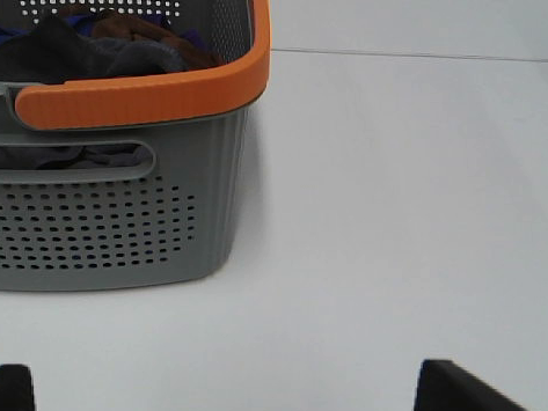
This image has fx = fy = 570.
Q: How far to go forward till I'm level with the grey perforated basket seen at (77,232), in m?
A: 0.253 m
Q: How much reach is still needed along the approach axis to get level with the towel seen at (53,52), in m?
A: 0.396 m
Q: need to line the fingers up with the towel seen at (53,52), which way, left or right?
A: Left
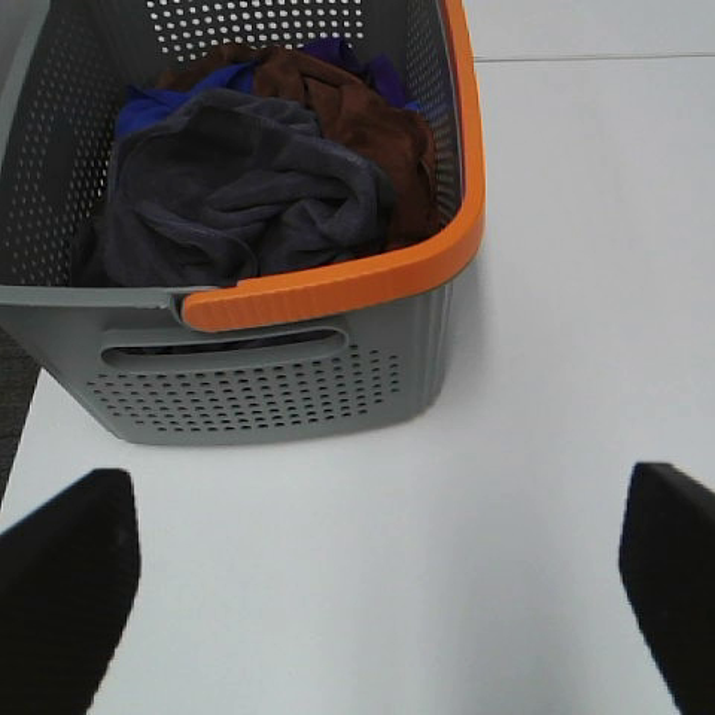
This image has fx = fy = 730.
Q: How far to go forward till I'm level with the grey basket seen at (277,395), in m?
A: 0.259 m
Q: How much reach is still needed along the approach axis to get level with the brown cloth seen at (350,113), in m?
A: 0.435 m
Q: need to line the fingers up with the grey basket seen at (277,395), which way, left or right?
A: Left
